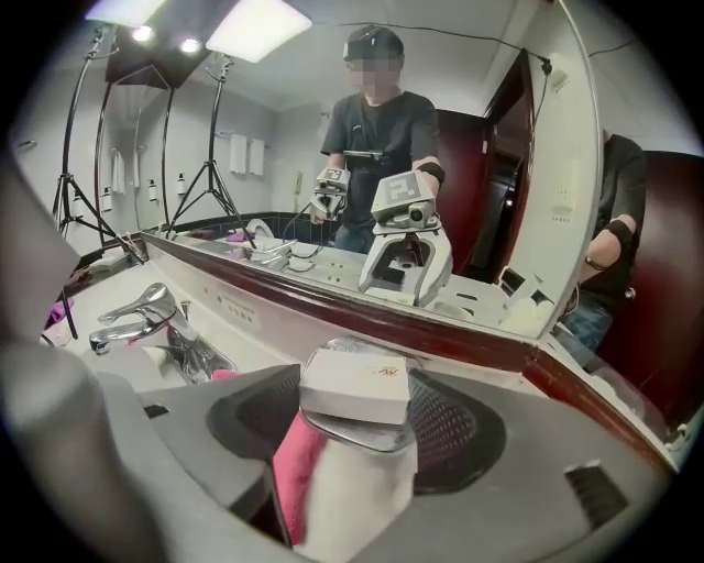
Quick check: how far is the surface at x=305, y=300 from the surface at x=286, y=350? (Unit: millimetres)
98 millimetres.
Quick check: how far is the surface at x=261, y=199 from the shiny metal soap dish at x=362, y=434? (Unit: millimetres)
2065 millimetres.
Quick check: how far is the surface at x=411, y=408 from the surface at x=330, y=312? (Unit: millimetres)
104 millimetres.
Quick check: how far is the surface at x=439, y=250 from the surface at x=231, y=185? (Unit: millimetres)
1813 millimetres.
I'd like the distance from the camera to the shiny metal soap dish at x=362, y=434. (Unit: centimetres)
8.9 centimetres.
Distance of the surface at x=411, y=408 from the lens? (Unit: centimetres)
9.1 centimetres.
